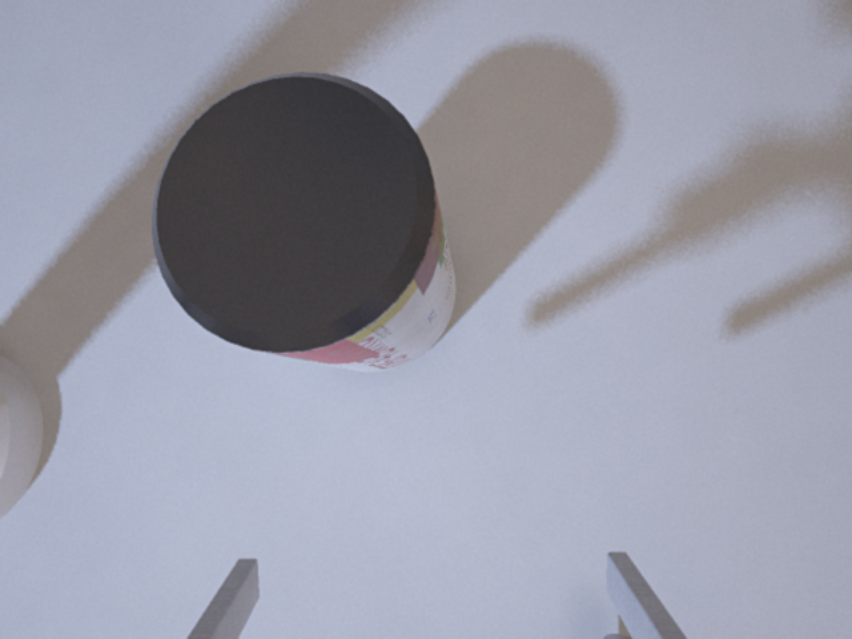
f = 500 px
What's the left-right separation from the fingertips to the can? 0.030 m left
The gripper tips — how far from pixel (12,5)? About 0.367 m
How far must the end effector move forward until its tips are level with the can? About 0.017 m
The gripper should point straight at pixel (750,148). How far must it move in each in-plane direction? 0.142 m right, then 0.121 m up
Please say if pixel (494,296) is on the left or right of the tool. Right
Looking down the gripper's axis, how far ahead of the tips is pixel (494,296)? About 0.119 m
